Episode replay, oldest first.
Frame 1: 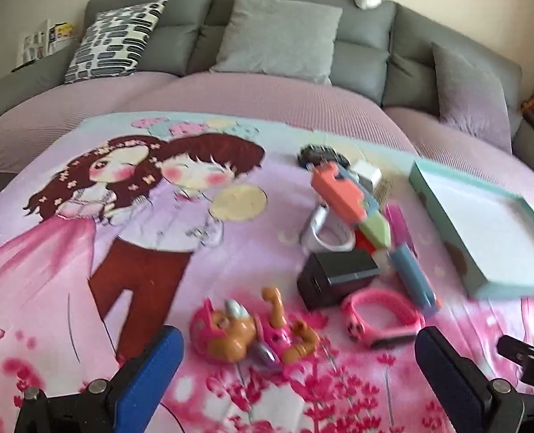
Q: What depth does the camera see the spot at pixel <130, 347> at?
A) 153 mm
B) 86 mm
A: A
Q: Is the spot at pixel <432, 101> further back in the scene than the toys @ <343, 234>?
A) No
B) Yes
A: B
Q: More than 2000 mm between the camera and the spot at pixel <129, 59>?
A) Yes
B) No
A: B
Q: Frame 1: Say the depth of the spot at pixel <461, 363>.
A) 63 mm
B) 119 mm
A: A
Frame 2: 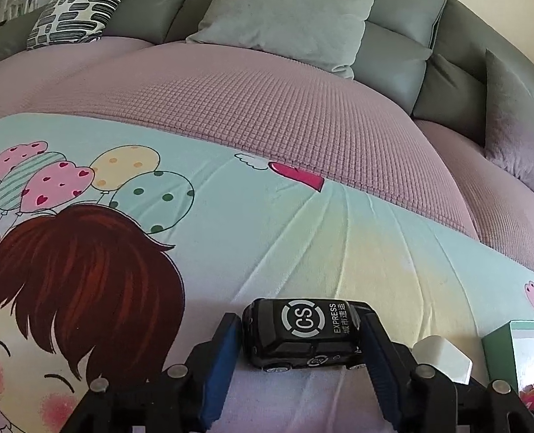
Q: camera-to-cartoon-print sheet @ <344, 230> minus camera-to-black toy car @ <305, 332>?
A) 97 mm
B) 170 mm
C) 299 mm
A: A
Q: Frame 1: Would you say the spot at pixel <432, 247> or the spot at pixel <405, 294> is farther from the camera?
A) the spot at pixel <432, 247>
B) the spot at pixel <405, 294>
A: A
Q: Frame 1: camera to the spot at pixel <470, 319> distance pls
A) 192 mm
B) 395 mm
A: A
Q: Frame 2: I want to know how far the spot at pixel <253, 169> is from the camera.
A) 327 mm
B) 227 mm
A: B
